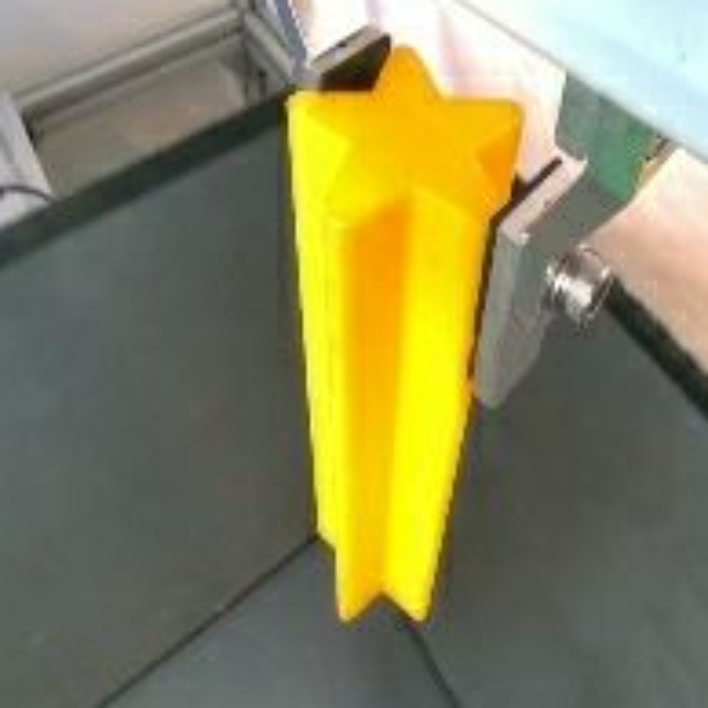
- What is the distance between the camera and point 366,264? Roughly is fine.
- 12 cm
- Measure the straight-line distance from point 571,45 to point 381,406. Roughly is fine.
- 9 cm
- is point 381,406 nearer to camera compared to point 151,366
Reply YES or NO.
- YES
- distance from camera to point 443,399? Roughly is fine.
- 15 cm
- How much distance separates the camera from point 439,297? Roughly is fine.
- 13 cm
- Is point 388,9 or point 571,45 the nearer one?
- Point 571,45
